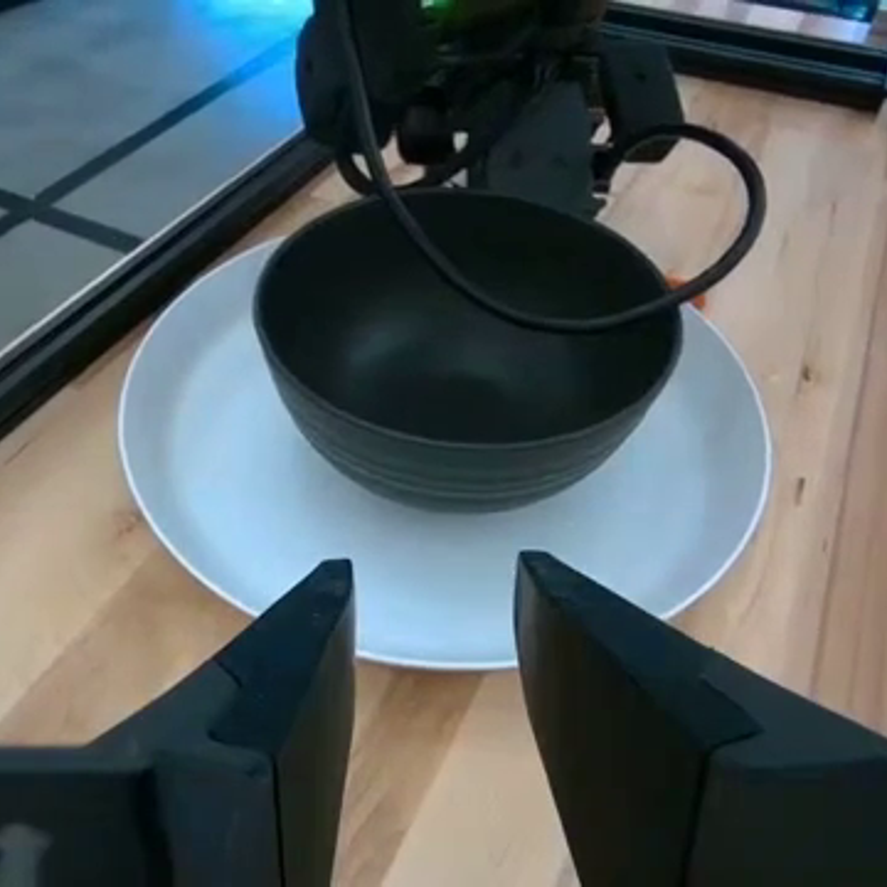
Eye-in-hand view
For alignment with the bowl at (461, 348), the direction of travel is right.
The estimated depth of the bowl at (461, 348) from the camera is 34.2 cm.
